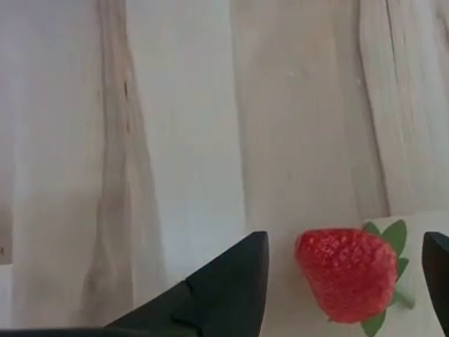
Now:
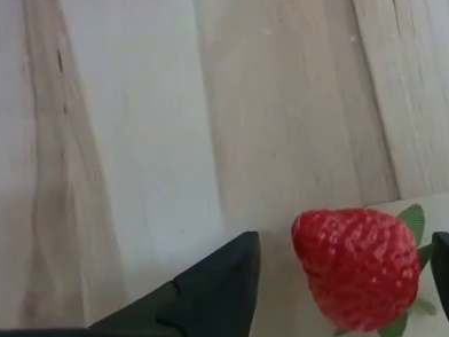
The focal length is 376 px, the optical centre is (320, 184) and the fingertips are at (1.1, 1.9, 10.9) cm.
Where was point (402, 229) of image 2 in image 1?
[384, 247]
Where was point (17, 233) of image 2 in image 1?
[84, 223]
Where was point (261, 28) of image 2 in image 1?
[286, 70]
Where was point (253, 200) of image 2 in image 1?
[272, 210]
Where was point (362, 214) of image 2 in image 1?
[352, 235]
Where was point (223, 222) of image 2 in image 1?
[247, 226]
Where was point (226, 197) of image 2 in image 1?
[250, 206]
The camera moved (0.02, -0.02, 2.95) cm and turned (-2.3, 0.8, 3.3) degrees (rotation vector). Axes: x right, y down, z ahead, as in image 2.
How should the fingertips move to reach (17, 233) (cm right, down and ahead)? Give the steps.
In image 1: (84, 223)
Lens distortion: small
With the camera's turn undone = (84, 223) rotated by (2.3, -0.8, -3.3) degrees = (80, 222)
Disparity in x = 80 - 17 = 63 px
Pixels from centre = 80 - 320 = -240 px
Depth = (focal length * move right - pixels from centre * move ahead) / disparity = (376 * 0.02 - (-240) * 2.95) / 63 = (7.52 - (-708)) / 63 = 715.52 / 63 = 11.4 cm
Right of the camera = (x - centre x) * depth / focal length = (17 - 320) * 11.4 / 376 = -9.2 cm
Down from the camera = (y - centre y) * depth / focal length = (233 - 184) * 11.4 / 376 = 1.5 cm
Offset = (right, down, depth) - fingertips = (-9.2, 1.5, 11.4) - (1.1, 1.9, 10.9) = (-10.3, -0.4, 0.5) cm
Would closing now pinch that exact spot? no
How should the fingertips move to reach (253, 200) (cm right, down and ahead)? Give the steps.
In image 1: (272, 210)
Lens distortion: small, but the parallax is too slight for a reliable depth
Depth by eye ~ 11.8 cm
Right of the camera = (x - centre x) * depth / focal length = (253 - 320) * 11.8 / 376 = -2.1 cm
Down from the camera = (y - centre y) * depth / focal length = (200 - 184) * 11.8 / 376 = 0.5 cm
Offset = (right, down, depth) - fingertips = (-2.1, 0.5, 11.8) - (1.1, 1.9, 10.9) = (-3.2, -1.4, 0.9) cm
Would closing now pinch that exact spot? maybe
